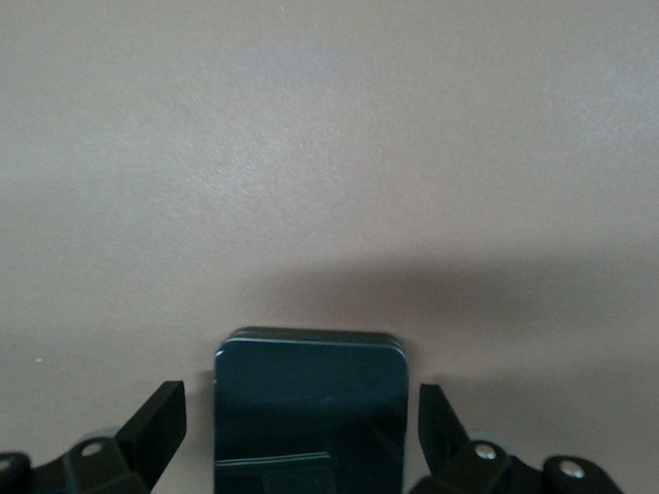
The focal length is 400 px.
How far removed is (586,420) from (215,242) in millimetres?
162

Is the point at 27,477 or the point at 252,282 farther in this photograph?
the point at 252,282

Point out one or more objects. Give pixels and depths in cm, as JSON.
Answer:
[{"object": "black phone", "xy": [310, 413], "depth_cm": 14.8}]

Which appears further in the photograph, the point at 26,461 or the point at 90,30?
the point at 90,30

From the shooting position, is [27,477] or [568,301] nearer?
[27,477]

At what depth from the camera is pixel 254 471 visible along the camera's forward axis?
15.0 cm

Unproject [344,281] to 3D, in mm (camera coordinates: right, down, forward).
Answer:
(5, 13, 158)

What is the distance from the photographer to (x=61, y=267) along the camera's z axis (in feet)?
0.542

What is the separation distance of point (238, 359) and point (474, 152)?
119mm

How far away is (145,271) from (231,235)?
39mm

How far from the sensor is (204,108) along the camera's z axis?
15.9cm

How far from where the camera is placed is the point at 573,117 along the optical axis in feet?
0.493

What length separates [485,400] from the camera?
15.6 cm

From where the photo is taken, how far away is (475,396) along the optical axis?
0.156 meters

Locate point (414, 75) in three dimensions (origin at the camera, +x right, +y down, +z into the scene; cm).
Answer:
(3.2, -6.7, 15.4)

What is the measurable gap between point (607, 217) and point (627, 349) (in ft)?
0.169

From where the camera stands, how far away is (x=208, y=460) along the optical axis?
16.3 cm

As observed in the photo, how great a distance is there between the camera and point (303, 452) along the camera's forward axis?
14.9cm
